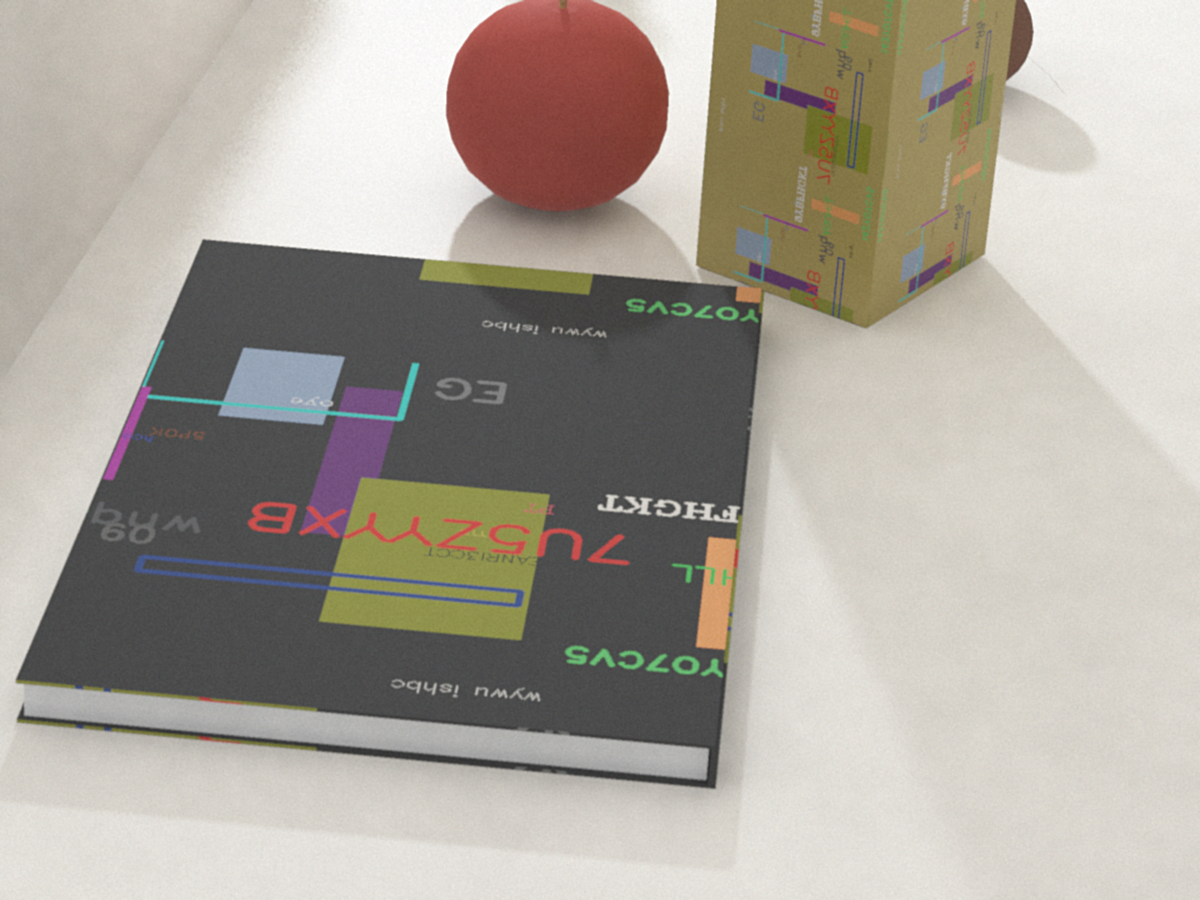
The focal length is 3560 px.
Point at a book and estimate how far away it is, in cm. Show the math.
Position in the image: (418, 519)
Opposite edges: (101, 478), (739, 538)
Span in pixels = √((739 - 101)² + (538 - 478)²) = 641 px
Actual span ≈ 16.7 cm
Depth = focal length · actual span / span in pixels = 3560 · 16.7 / 641 = 92.7 cm
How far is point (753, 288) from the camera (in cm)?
105.4
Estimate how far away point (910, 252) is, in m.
1.067
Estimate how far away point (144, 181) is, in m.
1.123
